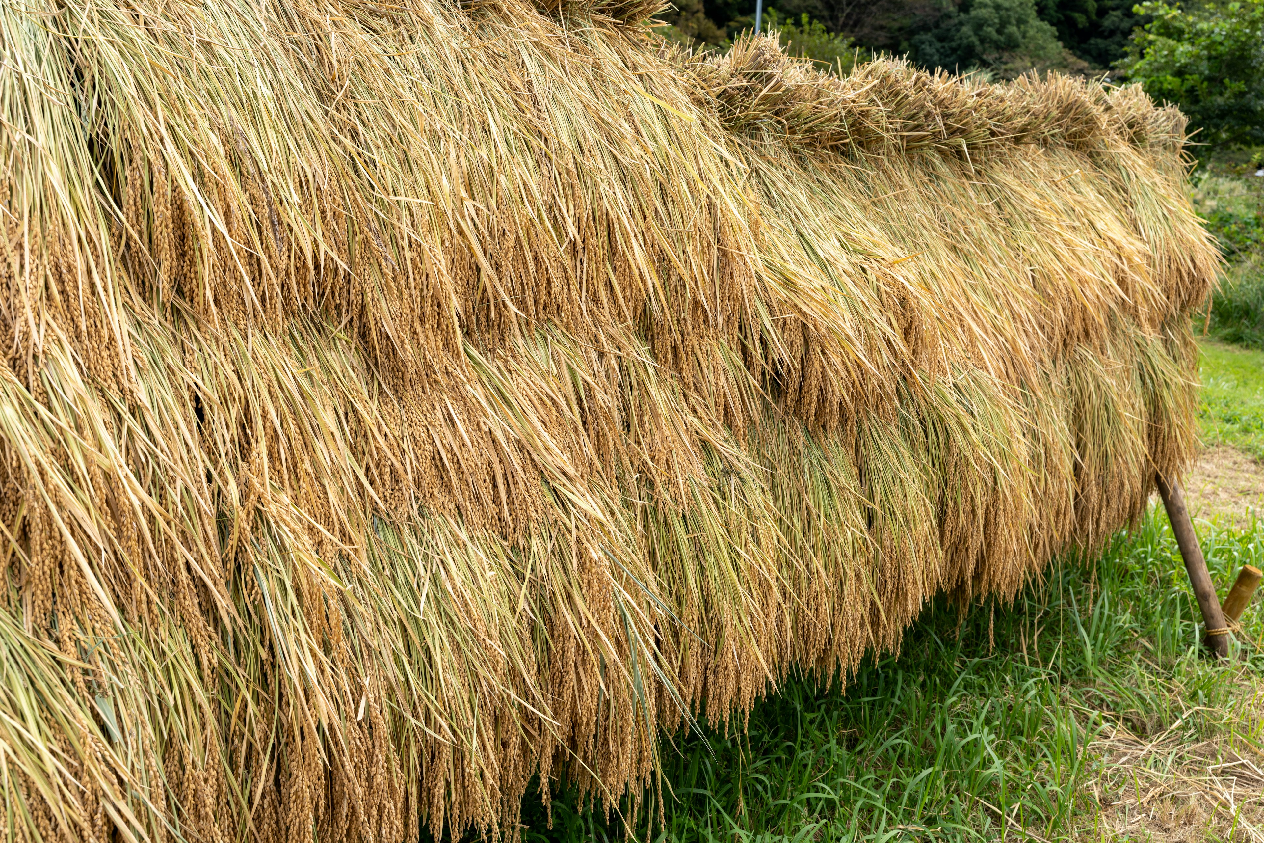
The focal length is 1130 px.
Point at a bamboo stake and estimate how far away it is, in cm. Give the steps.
Pixel: (1196, 568)
Opposite edges: (1162, 475), (1225, 656)
Apparent size = √((1225 − 1162)² + (656 − 475)²) = 192 px
True size ≈ 55.0 cm
Depth = focal length × true size / apparent size = 1130 × 55.0 / 192 = 323.7 cm
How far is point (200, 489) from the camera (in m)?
1.918
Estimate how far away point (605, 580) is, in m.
2.106
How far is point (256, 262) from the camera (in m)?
1.979
